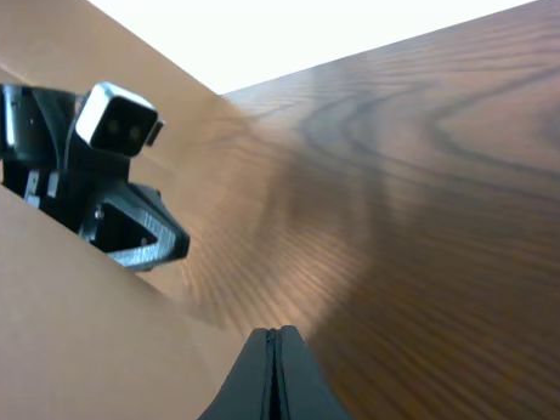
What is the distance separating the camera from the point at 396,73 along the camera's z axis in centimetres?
38.9

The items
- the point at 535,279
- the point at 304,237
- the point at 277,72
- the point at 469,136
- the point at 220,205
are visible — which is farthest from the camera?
the point at 277,72

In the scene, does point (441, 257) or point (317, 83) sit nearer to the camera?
point (441, 257)

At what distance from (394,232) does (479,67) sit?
0.144 meters

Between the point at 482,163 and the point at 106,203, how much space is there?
9.71 inches

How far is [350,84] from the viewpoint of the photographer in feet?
1.484

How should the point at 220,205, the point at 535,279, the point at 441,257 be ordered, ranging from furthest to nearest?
the point at 220,205, the point at 441,257, the point at 535,279

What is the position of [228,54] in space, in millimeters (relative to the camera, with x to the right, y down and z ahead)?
(-97, -296, 746)

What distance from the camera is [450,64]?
329 mm

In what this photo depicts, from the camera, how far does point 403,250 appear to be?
0.270 meters

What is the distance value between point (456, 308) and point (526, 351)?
0.042 meters

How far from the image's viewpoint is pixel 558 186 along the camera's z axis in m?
0.208

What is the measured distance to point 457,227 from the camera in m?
0.245

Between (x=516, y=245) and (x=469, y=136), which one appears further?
(x=469, y=136)

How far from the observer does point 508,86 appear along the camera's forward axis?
10.55 inches

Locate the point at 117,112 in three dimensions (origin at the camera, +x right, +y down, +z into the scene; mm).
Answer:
(-110, -66, 264)

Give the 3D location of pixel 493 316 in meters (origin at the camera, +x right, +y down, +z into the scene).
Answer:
(0.109, 0.054, 0.201)

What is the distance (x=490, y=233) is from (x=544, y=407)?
3.63 inches

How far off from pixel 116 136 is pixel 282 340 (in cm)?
23.2

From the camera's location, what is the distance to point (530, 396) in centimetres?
17.2

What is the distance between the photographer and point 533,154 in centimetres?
22.9

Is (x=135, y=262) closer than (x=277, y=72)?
Yes

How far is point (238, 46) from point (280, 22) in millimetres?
158
